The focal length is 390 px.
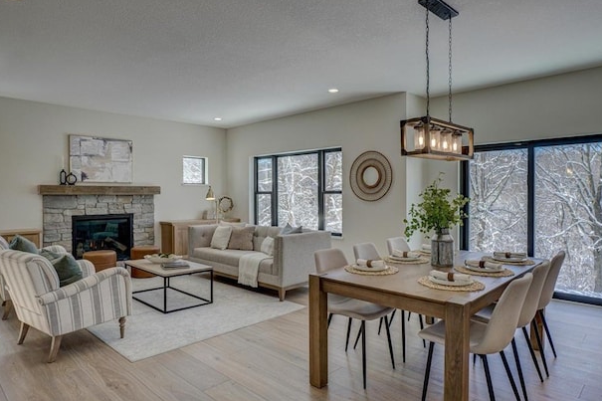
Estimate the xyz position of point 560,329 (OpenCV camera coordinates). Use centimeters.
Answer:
(251, 125, 377)

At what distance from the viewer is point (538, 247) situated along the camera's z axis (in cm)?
496

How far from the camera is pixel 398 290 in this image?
2285mm

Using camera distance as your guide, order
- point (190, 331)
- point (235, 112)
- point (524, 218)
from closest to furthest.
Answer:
point (190, 331)
point (524, 218)
point (235, 112)

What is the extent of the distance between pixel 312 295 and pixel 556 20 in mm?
2965

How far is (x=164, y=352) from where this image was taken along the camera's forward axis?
3.21 m

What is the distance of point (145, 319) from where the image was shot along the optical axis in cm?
403

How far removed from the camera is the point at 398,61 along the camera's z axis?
13.6ft

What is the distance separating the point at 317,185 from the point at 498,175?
284 cm

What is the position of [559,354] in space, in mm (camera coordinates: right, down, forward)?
(2115, 1262, 3190)

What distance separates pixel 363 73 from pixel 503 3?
1.83m

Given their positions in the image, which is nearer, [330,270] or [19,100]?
[330,270]

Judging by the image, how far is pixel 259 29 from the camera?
130 inches

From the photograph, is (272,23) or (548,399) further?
(272,23)

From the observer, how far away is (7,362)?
3.00m

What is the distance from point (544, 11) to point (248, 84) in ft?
10.5

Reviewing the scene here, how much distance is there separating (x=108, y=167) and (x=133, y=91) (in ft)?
6.40

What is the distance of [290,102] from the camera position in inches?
237

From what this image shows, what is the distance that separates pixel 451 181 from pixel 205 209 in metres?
4.82

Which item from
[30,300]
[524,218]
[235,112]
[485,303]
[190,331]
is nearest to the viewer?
[485,303]

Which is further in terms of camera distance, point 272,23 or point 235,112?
point 235,112

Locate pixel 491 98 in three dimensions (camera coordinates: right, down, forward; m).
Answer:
(2.53, -1.36, 5.18)

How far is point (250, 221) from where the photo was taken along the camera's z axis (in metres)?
7.89
